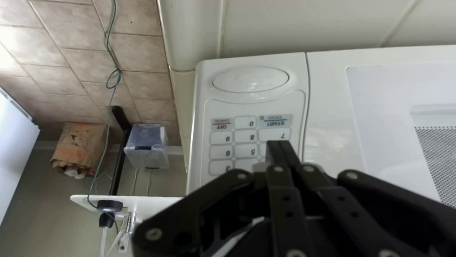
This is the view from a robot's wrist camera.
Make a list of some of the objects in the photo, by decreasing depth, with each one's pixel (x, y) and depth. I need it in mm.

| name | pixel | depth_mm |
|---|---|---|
| clear plastic container | [146, 145] | 2175 |
| brown paper bag | [80, 146] | 2129 |
| black pole | [117, 111] | 2042 |
| white refrigerator | [19, 135] | 2004 |
| white microwave oven | [389, 115] | 196 |

